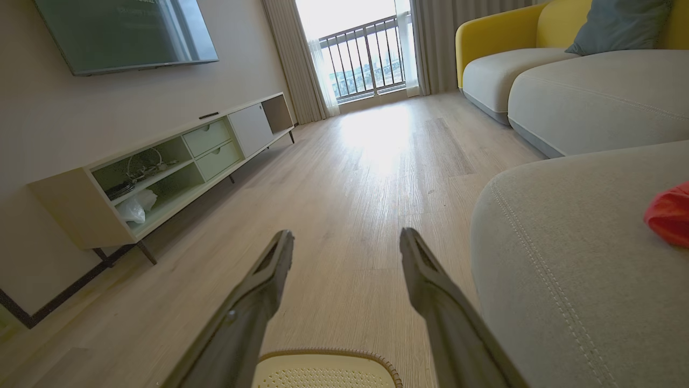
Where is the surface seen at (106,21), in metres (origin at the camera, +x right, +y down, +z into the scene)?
(-1.257, -0.918, 1.341)

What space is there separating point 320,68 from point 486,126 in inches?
90.53

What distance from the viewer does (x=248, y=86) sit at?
2584 millimetres

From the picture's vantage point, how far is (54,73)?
1.168 m

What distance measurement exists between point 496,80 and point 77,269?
2.365 meters

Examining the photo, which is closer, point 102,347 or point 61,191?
point 102,347

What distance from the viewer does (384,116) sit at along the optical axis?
271.6 cm

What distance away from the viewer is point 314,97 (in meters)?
3.355

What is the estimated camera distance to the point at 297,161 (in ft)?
6.739

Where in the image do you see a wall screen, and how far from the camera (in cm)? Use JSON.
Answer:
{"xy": [124, 33], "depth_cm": 142.2}

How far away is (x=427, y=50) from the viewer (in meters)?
3.002

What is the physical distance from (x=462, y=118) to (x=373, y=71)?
181.1cm

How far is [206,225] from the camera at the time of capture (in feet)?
4.766

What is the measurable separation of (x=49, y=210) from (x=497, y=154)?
6.801 ft

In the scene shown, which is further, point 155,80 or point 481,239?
point 155,80

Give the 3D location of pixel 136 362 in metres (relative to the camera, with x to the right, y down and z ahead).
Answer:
(-0.591, 0.483, 0.735)

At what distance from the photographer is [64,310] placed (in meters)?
1.072

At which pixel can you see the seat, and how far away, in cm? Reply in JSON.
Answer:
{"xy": [564, 259], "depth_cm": 27.2}

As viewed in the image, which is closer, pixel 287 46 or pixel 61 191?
pixel 61 191
